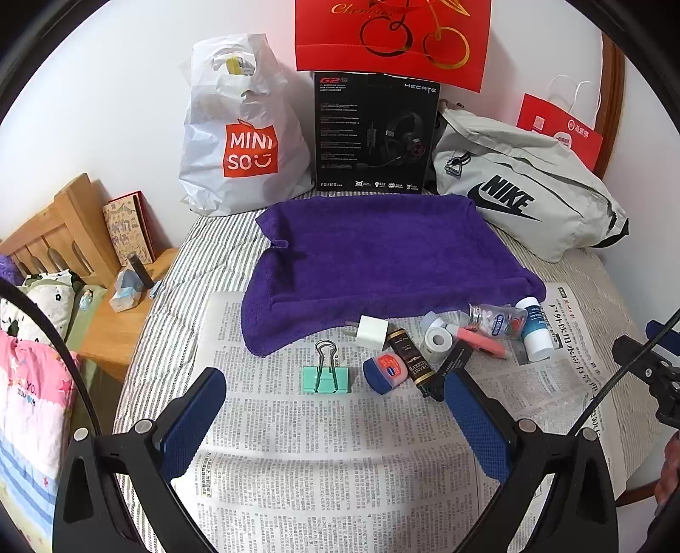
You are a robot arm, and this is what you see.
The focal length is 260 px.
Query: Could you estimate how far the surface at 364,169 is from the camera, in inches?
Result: I'd estimate 17.2 in.
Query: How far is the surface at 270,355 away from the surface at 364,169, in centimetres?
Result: About 36.2 cm apart.
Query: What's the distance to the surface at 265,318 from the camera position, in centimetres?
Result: It's about 24.5 cm away.
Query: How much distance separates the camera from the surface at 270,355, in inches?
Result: I'd estimate 10.1 in.
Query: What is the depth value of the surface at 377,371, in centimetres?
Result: Estimated at 22.7 cm.
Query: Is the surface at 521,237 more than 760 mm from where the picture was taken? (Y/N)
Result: N.
